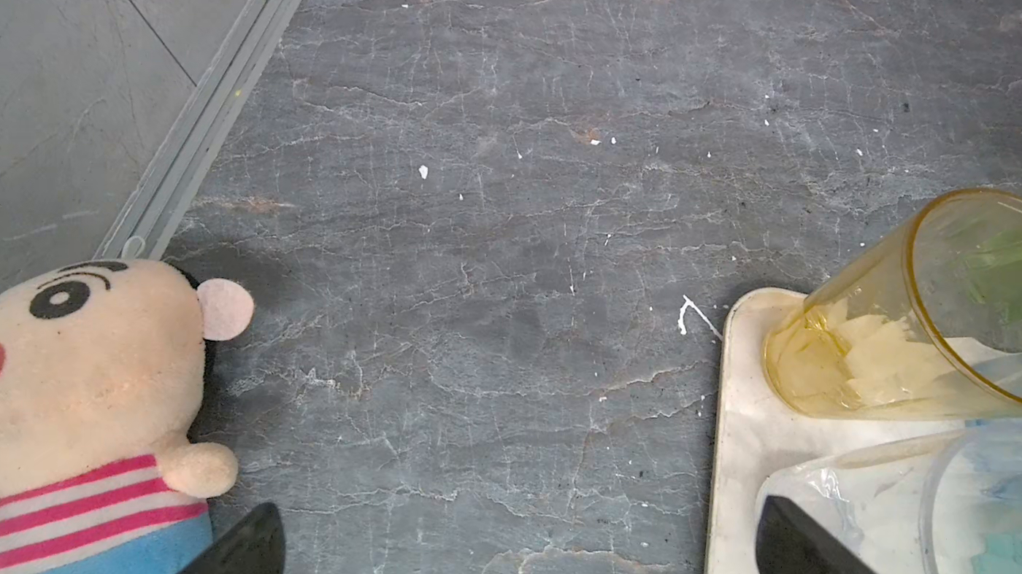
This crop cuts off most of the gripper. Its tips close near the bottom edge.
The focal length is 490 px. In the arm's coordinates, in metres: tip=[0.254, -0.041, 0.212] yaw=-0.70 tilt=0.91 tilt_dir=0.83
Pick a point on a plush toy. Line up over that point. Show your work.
Plush toy: at (55, 394)
Spot straight below the gripper: (506, 516)
Error right in the image ≈ -0.193 m
Error up in the image ≈ 0.045 m
Image right, in the arm's axes = (cos(yaw), sin(yaw)) = (cos(-0.70), sin(-0.70)) = (0.765, -0.644)
Image up, in the arm's axes = (-sin(yaw), cos(yaw)) = (0.644, 0.765)
Move = error right × image right + error up × image up = -0.193 × (0.765, -0.644) + 0.045 × (0.644, 0.765) = (-0.119, 0.159) m
Target = tip + move = (0.254, -0.041) + (-0.119, 0.159) = (0.135, 0.118) m
Length of the move = √((-0.119)² + 0.159²) = 0.199 m
Already lined up (within 0.02 m)? 0.199 ≥ 0.02, so no
